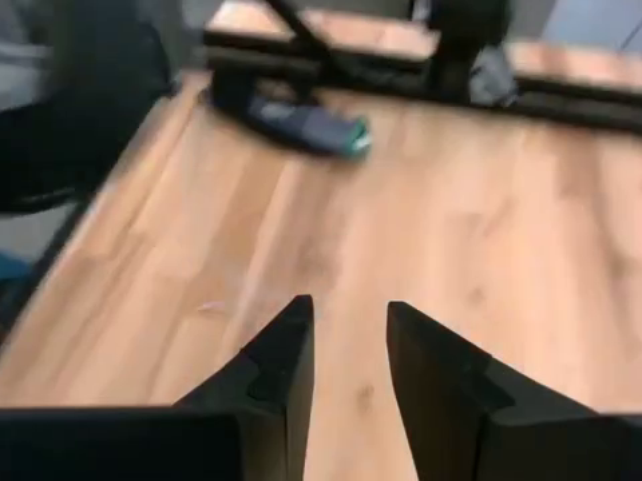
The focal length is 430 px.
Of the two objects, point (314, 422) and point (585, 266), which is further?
point (585, 266)

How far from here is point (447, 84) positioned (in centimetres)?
54.3

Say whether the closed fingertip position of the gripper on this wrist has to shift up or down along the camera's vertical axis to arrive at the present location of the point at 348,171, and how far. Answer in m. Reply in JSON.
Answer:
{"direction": "up", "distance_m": 0.097}

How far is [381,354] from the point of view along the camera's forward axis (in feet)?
1.227

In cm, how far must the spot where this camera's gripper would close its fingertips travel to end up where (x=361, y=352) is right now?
27.8

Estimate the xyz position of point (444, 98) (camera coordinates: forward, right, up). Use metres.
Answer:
(0.553, 0.157, 0.181)

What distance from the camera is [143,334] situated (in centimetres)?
37.5

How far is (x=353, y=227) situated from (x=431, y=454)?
0.374 metres

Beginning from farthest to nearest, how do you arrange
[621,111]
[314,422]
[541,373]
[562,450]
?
[621,111]
[541,373]
[314,422]
[562,450]

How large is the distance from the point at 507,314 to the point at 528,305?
0.025m

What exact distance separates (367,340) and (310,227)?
13.0 cm

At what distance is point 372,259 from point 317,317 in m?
0.082

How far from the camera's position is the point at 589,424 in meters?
0.041

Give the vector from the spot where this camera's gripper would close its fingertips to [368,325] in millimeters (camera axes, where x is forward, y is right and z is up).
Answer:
(279, 34, -57)

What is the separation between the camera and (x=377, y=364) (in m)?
0.369

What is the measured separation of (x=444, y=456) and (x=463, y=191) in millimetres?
442

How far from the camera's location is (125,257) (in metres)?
0.417

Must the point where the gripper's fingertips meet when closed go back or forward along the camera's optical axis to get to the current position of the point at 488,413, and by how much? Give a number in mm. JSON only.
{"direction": "back", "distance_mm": 50}

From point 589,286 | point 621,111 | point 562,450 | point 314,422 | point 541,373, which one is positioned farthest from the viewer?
point 621,111

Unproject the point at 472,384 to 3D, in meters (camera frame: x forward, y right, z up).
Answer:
(0.066, 0.023, -0.022)

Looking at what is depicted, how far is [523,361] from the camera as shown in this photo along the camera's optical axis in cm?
37.6

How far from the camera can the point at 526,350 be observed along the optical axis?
381 millimetres

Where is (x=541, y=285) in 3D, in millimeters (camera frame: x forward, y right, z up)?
(419, 212, -43)

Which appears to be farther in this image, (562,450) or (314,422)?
(314,422)

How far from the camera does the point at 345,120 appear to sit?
0.491 metres

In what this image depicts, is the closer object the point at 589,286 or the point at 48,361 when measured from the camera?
the point at 48,361

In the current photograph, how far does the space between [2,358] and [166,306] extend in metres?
0.139
